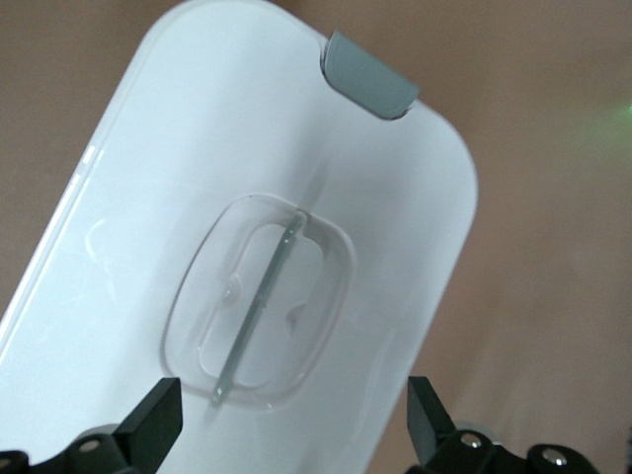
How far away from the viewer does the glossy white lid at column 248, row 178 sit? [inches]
About 9.2 inches

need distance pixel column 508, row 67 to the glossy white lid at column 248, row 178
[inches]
About 15.0 inches

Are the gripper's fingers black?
Yes, the gripper's fingers are black.

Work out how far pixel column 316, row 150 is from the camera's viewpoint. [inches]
About 9.6 inches

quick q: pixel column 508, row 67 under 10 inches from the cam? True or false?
False

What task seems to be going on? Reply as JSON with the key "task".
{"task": "reaching toward a lidded container with a gripper, perhaps to open it"}

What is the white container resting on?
The white container is resting on a plain brown surface.

